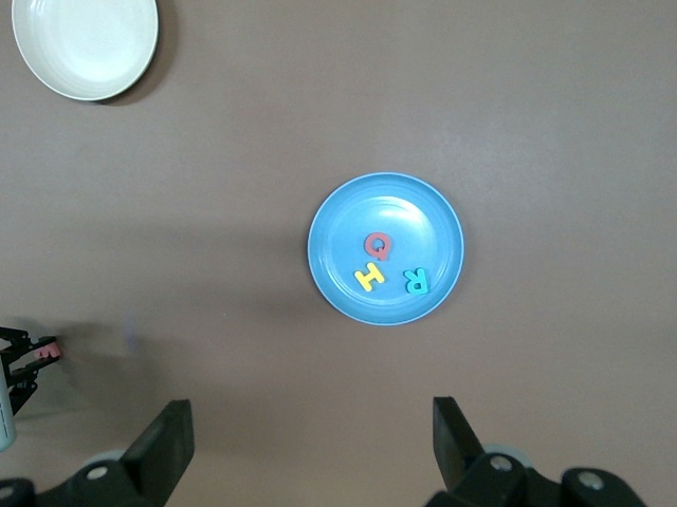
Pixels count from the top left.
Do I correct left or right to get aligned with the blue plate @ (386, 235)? The answer is right.
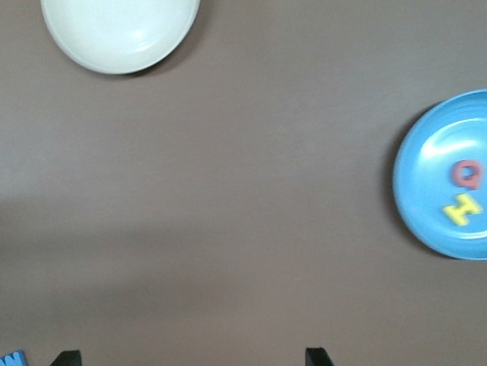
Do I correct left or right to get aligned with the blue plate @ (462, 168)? The answer is right.
